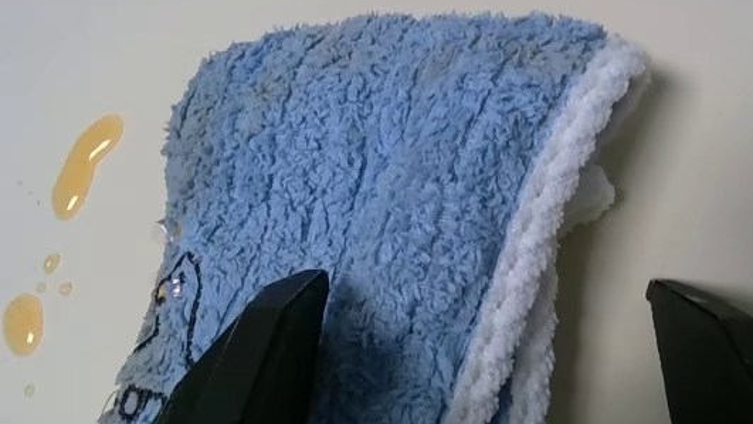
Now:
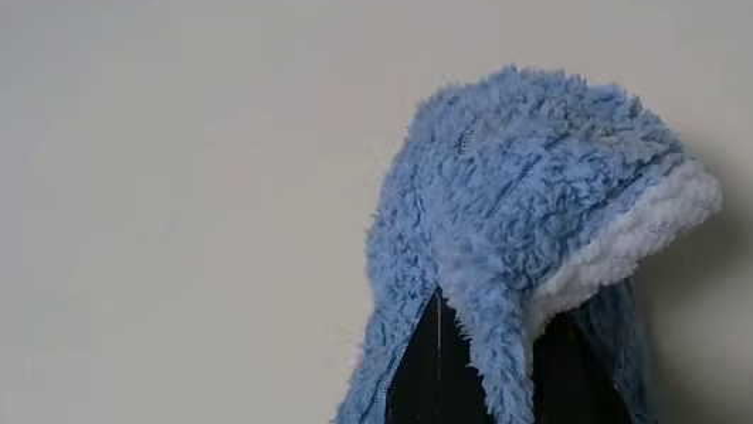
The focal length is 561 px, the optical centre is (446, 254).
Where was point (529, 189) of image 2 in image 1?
moved
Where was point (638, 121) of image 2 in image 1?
moved
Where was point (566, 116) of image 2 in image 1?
moved
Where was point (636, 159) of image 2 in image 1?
moved
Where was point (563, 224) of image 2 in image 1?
moved
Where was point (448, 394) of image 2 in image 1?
on the gripper
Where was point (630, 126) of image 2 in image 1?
moved
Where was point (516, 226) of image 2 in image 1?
moved
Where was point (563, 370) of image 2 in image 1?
on the gripper
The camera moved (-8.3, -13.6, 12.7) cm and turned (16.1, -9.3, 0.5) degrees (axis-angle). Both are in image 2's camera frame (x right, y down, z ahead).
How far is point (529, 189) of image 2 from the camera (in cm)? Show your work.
Same point in image 1: it moved, so can't triangulate
Depth by eye ≈ 9.7 cm
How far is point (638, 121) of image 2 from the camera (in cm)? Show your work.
Same point in image 1: it moved, so can't triangulate
Depth by eye ≈ 10.5 cm
